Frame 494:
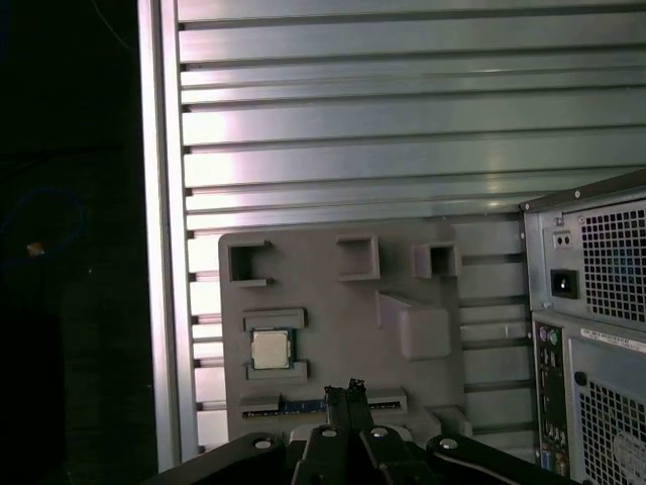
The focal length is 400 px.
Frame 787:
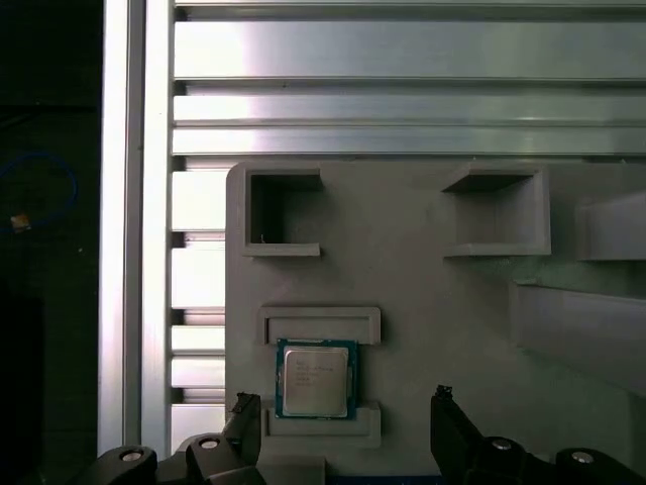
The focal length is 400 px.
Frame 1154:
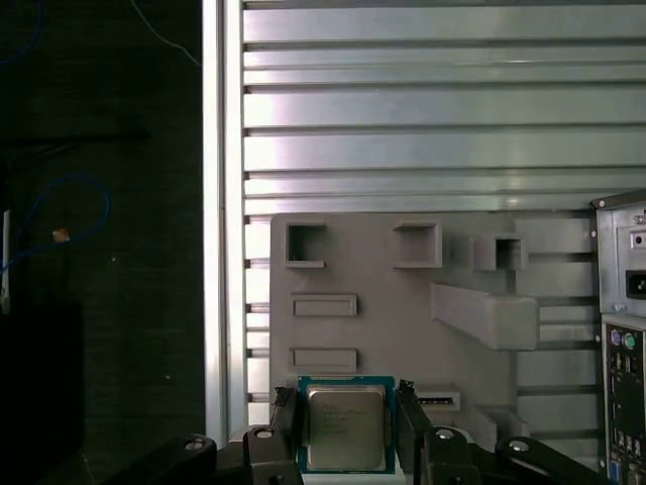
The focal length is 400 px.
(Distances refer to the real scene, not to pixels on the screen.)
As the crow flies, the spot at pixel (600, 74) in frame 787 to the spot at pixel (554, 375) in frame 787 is 0.158 m.
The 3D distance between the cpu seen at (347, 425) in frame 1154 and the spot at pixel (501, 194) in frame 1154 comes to 0.286 m.
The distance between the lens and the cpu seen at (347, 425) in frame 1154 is 0.152 m.
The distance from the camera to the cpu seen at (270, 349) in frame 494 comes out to 0.352 m.
